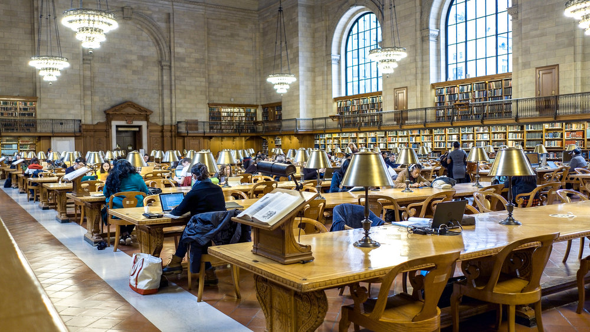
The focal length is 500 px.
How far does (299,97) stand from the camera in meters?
23.4

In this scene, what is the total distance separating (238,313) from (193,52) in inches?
872

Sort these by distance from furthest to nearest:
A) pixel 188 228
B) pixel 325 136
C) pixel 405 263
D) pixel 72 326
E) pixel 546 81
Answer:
pixel 325 136 > pixel 546 81 > pixel 188 228 > pixel 72 326 > pixel 405 263

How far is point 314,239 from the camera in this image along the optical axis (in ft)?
10.7

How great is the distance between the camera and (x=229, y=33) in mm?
25453

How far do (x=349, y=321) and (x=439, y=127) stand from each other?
15.5 metres

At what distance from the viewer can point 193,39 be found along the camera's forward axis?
79.9ft

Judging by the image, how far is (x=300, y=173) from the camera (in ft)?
35.4

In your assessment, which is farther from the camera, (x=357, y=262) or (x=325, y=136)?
(x=325, y=136)

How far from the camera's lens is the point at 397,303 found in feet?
9.23

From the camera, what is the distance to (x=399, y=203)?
6.06 metres

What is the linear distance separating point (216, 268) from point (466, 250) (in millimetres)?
2913

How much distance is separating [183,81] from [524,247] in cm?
2267

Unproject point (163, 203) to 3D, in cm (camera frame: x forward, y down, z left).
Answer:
(491, 37, 129)

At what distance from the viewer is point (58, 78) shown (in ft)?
69.5

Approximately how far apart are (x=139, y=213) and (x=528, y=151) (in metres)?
13.3

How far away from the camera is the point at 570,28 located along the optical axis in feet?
46.5

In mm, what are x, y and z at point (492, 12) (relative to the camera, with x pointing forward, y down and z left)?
(17562, -5385, -6949)

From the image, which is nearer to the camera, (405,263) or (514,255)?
(405,263)

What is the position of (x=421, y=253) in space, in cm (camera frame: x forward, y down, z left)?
(280, 49, -71)

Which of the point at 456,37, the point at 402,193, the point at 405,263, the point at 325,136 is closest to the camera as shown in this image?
the point at 405,263

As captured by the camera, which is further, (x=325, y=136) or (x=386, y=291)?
(x=325, y=136)

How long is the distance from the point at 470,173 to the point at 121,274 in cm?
910
